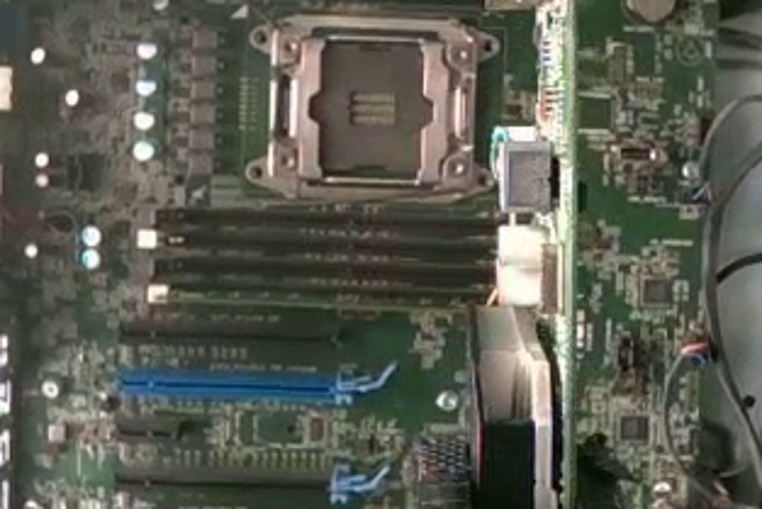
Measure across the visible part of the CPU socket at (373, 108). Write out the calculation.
Physical span ~ 8.3 cm
Edges: (271, 104), (473, 112)
Apparent span = sqrt((473 - 271)**2 + (112 - 104)**2) = 202 px
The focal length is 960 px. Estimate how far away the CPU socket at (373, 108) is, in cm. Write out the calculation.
Distance = focal length * physical span / apparent span = 960 * 8.3 / 202 = 39.4 cm
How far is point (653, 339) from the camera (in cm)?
40.5
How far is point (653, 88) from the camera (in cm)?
40.3
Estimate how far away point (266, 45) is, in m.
0.396
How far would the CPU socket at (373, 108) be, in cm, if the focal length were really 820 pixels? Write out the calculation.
Distance = focal length * physical span / apparent span = 820 * 8.3 / 202 = 33.7 cm
